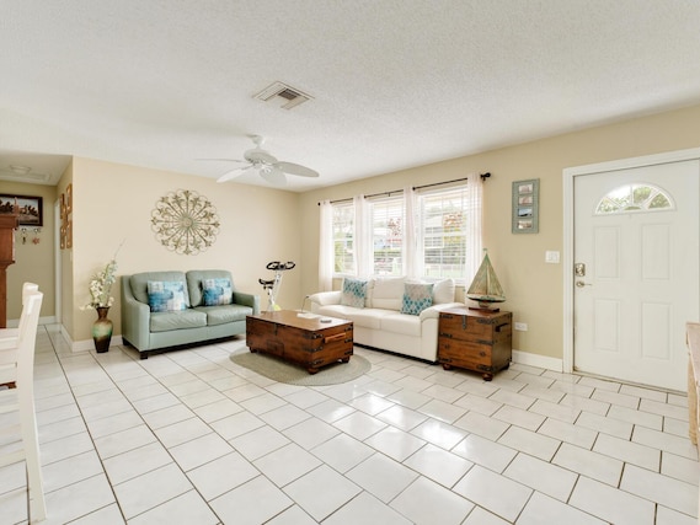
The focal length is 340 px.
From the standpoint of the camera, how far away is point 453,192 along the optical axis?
4586 mm

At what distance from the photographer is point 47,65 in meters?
2.30

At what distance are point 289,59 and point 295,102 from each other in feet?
2.02

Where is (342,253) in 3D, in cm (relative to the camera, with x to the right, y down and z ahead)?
(-14, -15, 609)

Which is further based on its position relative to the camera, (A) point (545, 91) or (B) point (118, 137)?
(B) point (118, 137)

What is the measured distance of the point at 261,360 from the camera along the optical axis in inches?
155

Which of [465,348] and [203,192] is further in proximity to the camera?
[203,192]

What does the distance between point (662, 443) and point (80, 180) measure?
626 centimetres

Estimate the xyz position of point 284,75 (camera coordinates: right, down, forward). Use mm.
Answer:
(-466, -1329, 2435)

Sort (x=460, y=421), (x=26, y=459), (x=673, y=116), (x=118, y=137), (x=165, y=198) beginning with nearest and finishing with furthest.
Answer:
(x=26, y=459)
(x=460, y=421)
(x=673, y=116)
(x=118, y=137)
(x=165, y=198)

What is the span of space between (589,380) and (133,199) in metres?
5.93

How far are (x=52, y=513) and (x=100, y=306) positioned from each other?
10.6 feet

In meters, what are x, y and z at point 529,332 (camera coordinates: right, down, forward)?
(2.00, 0.78, 3.87)

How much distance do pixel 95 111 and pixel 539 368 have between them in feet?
16.6

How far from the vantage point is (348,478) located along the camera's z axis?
190cm

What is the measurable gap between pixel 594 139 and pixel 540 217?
0.87 metres

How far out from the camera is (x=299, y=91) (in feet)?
8.75

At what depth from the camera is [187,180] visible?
5.27 m

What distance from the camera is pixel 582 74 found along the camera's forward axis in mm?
2438

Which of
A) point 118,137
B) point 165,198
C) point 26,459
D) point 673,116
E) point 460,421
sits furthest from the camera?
point 165,198

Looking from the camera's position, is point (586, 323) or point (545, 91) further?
point (586, 323)

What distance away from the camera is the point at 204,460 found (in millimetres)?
2054

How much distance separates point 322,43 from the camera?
2.07 m
